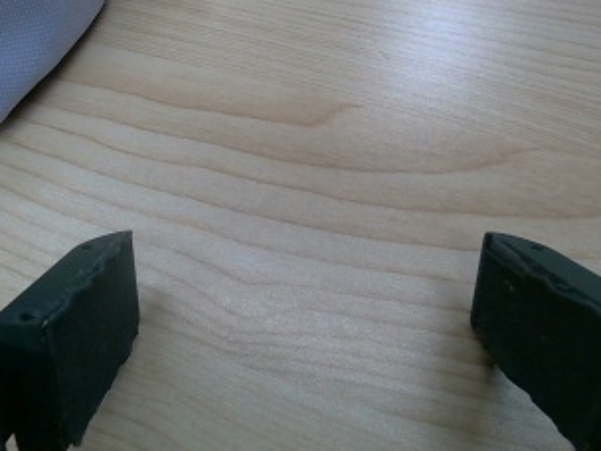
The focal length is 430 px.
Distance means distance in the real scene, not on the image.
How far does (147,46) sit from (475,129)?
0.11 metres

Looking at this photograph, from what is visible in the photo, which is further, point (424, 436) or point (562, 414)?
point (424, 436)

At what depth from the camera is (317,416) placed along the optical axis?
3.65 inches

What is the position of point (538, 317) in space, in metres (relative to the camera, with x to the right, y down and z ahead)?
(0.039, 0.015, 0.073)

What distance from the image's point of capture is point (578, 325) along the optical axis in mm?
66

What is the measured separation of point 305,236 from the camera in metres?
0.11

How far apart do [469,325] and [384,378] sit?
0.082 ft

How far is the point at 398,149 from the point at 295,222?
40 mm

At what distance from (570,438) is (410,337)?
3.8cm

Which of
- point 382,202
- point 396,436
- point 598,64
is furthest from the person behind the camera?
point 598,64

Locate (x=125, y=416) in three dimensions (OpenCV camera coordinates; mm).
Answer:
(-38, 41, 90)

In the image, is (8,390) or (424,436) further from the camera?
(424,436)

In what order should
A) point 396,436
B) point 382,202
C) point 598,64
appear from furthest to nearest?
point 598,64
point 382,202
point 396,436

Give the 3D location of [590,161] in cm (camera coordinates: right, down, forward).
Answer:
(8.5, -1.9, 13.2)

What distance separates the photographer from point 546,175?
128mm

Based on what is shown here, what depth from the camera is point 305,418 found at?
92mm

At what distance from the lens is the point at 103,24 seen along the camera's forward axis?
0.15m

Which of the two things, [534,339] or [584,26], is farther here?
[584,26]

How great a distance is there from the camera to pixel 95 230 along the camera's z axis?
0.11 m

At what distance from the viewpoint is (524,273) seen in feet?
0.25

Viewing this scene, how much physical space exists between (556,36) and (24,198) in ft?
0.60

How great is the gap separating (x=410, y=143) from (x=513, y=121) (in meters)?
0.04

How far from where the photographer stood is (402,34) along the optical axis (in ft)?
0.51
